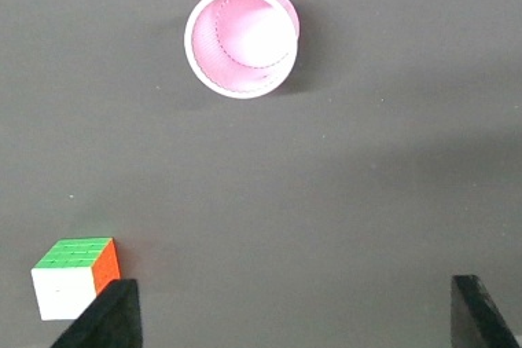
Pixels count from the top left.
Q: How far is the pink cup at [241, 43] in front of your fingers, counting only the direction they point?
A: 0.367 m
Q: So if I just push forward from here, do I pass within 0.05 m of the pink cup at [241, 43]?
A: no
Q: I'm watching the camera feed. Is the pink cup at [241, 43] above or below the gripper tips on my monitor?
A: above
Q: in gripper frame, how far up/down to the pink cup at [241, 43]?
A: up: 0.096 m
